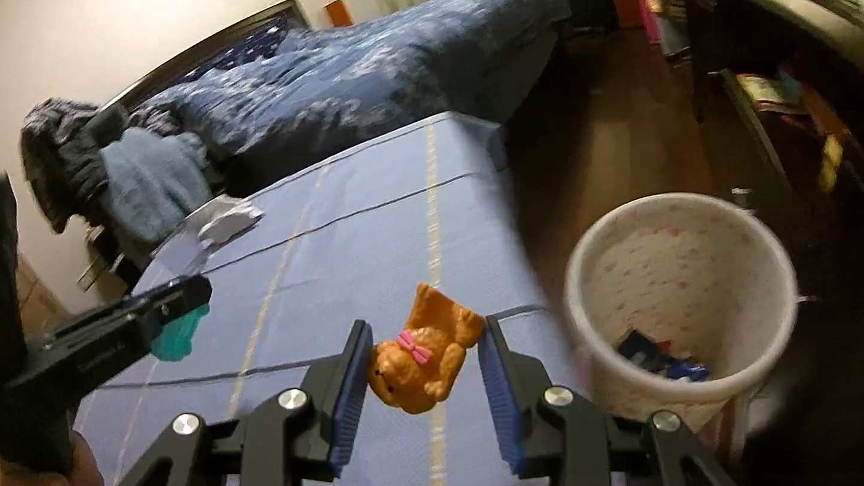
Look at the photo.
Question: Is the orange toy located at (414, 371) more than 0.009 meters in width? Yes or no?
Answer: yes

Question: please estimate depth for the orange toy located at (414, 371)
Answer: 10.3 centimeters

